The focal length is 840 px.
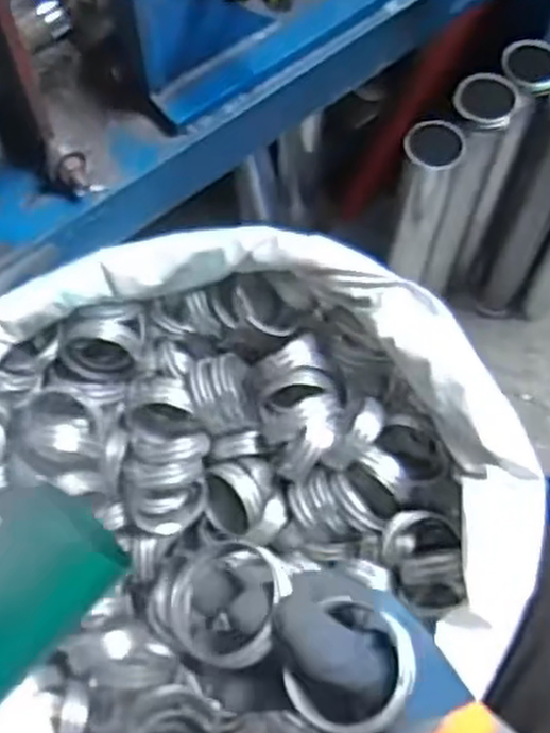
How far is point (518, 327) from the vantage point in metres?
1.085

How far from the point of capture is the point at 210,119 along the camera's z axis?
1.970 ft

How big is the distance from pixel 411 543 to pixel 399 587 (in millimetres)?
37

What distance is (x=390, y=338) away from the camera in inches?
22.05

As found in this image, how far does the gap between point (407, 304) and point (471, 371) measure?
6.1 cm

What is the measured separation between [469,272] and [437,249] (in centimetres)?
10.8

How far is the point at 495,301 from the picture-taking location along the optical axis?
3.509ft

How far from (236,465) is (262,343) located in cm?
9.7

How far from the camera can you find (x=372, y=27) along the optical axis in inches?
25.39

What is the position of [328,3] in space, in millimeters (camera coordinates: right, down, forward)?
(38, -266, 634)

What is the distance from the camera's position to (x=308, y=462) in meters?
0.588

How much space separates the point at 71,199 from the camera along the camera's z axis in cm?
57.0

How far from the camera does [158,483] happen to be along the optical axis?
594 millimetres

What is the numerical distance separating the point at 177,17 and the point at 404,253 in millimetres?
415

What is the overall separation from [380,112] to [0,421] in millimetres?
645

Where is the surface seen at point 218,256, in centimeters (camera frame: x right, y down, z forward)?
(-4.0, -7.4, 57.7)

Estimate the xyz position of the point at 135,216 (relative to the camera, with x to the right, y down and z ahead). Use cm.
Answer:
(-10.2, -10.8, 61.2)

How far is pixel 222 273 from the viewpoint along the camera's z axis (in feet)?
1.919
